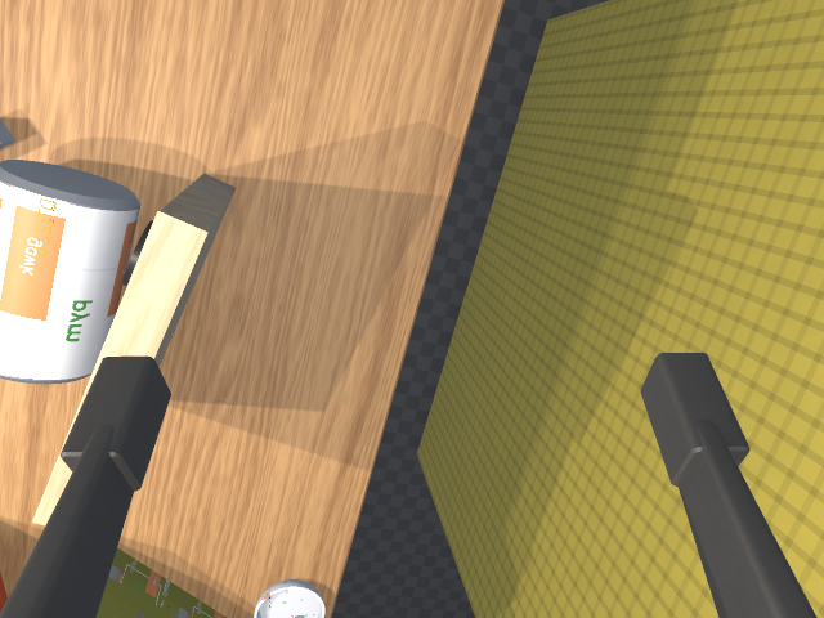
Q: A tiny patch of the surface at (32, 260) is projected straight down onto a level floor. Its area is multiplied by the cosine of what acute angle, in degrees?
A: 1°
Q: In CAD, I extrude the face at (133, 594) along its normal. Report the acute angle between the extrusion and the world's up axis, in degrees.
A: 90°
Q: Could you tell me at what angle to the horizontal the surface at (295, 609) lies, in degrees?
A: 0°
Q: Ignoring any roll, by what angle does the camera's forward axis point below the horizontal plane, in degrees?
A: 68°
